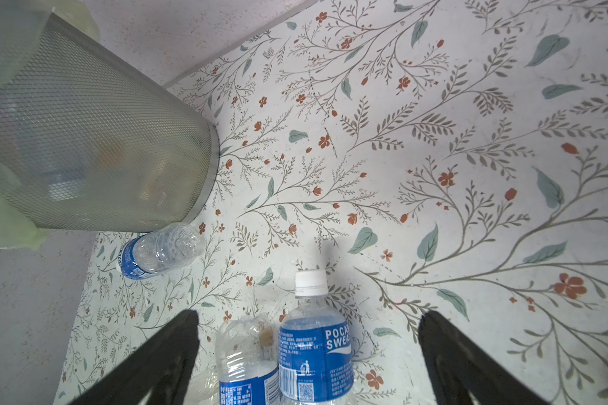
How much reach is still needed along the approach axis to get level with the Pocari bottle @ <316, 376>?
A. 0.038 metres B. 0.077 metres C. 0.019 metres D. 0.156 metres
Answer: A
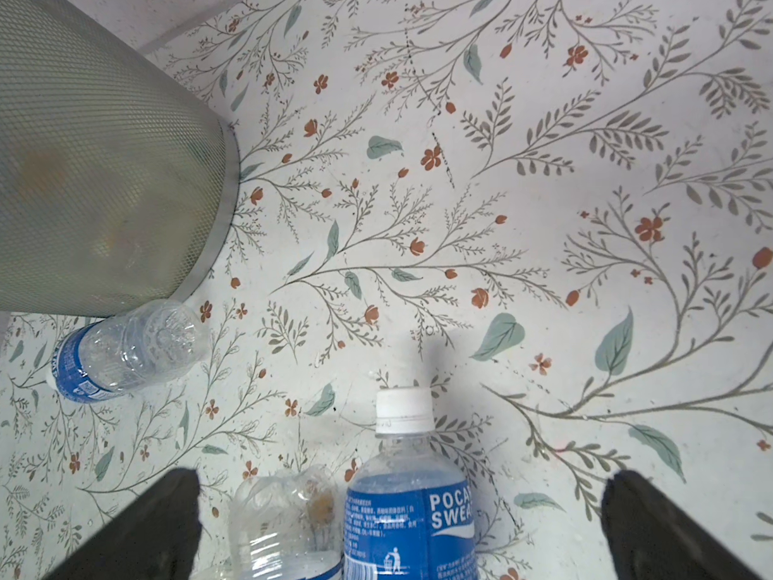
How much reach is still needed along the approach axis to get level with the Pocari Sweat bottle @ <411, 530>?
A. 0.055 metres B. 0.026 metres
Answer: A
